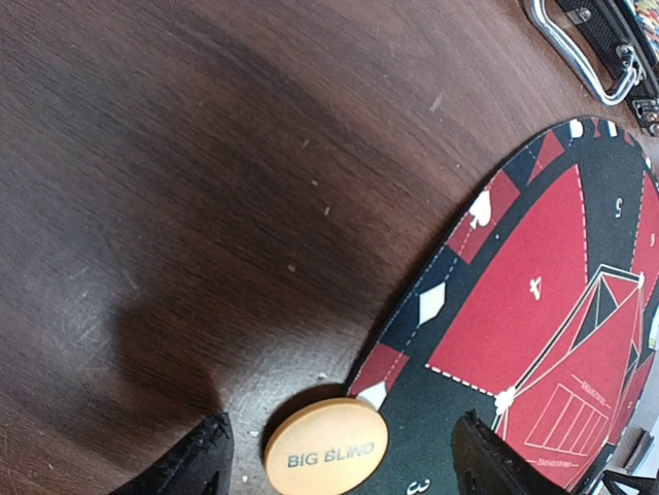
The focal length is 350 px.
Query: So how far away from us is the surface at (478, 101) in this picture? Round it.
Result: 5 inches
Query: Which of the two, the surface at (583, 38) or the surface at (172, 376), is further from the camera?
Result: the surface at (583, 38)
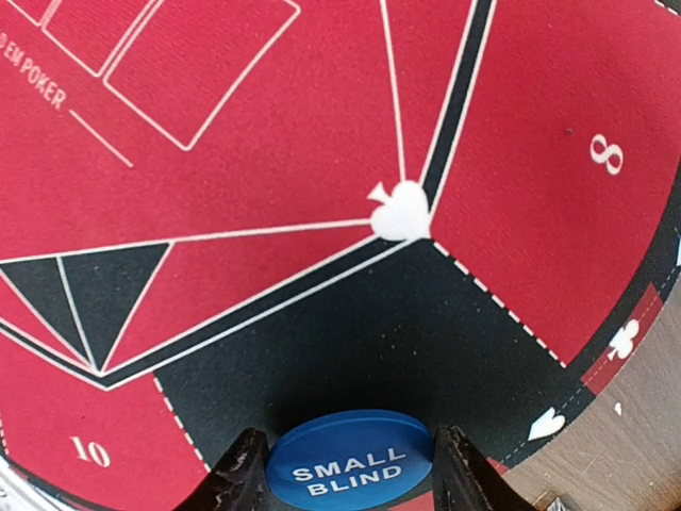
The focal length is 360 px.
Query: So how far away from us is the surface at (248, 48) in this picture? Round it.
Result: 3 inches
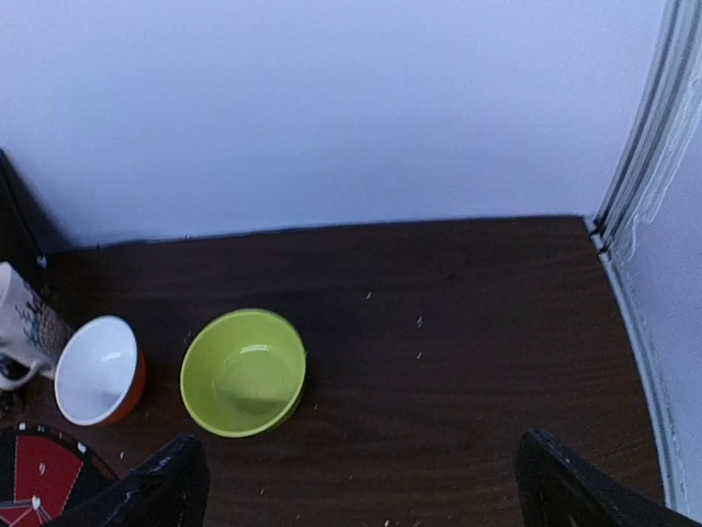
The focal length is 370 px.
Query: So how far away from us is the surface at (227, 482) in this picture? Round it.
Result: 11 inches
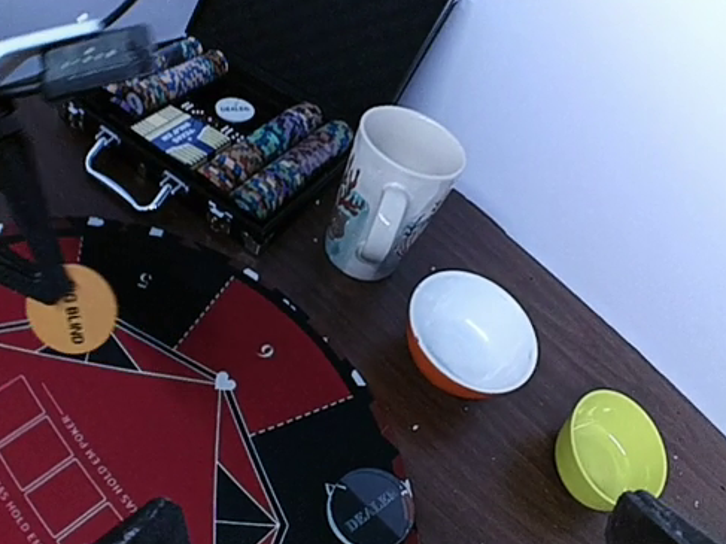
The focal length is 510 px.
Query: So how far away from us is the surface at (130, 240) in this picture? Round it.
Result: 16 inches
